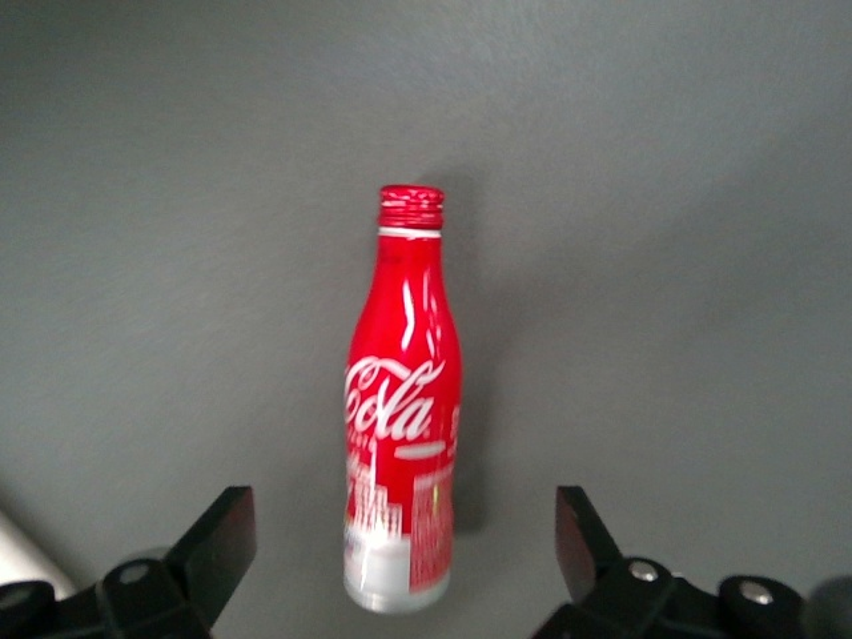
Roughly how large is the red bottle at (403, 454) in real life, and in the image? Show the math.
Real size ≈ 18.3 cm
Endpoints: (403, 185), (403, 611)
Size in pixels = 611 − 185 = 426 px
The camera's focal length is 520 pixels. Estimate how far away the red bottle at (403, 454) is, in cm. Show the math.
Depth = focal length × real size / size in pixels = 520 × 18.3 / 426 = 22.3 cm
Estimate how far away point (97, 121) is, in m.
0.24
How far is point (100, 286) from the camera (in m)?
0.25
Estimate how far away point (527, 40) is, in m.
0.23
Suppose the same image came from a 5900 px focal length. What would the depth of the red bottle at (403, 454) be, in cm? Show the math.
Depth = focal length × real size / size in pixels = 5900 × 18.3 / 426 = 253.5 cm
